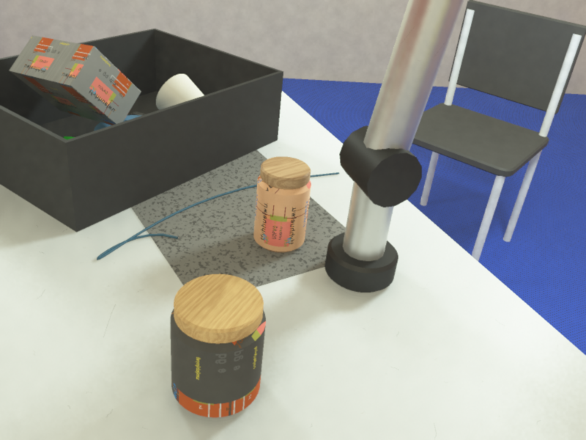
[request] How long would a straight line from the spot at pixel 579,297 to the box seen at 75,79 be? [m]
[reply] 1.913
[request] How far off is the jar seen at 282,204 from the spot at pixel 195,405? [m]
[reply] 0.263
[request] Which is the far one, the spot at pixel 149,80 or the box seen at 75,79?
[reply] spot at pixel 149,80
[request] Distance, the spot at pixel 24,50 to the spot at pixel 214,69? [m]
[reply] 0.306
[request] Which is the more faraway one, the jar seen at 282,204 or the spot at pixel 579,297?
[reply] spot at pixel 579,297
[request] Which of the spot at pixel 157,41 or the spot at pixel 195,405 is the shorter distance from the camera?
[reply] spot at pixel 195,405
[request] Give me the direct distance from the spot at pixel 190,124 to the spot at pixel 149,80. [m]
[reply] 0.353
